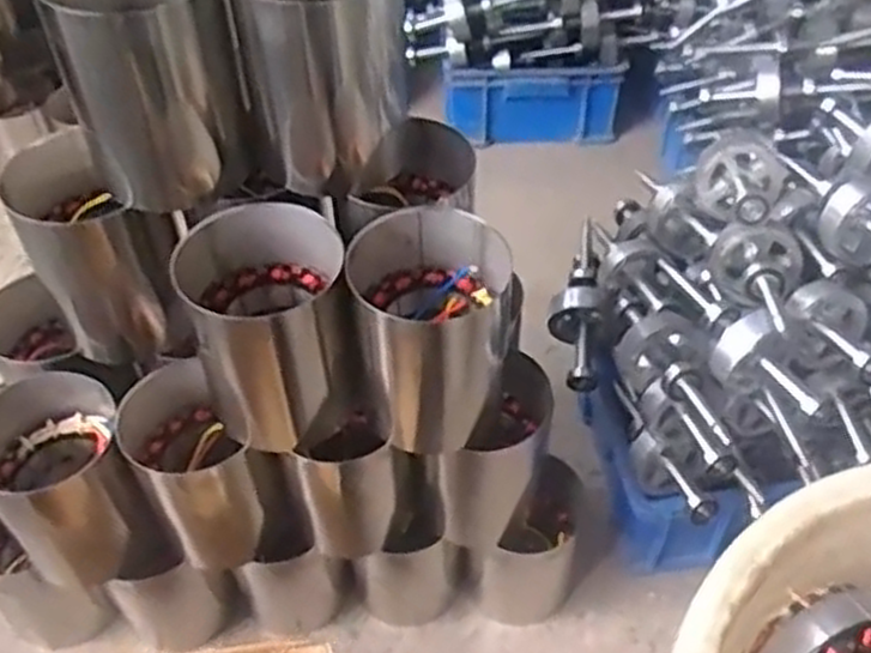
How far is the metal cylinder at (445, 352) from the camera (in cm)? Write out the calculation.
Opposite edges: (432, 206), (432, 455)
Real span ≈ 20.3 cm
Apparent span = 455 - 206 = 249 px
Focal length ≈ 920 px
Distance from the camera = focal length * real span / apparent span = 920 * 20.3 / 249 = 75.0 cm
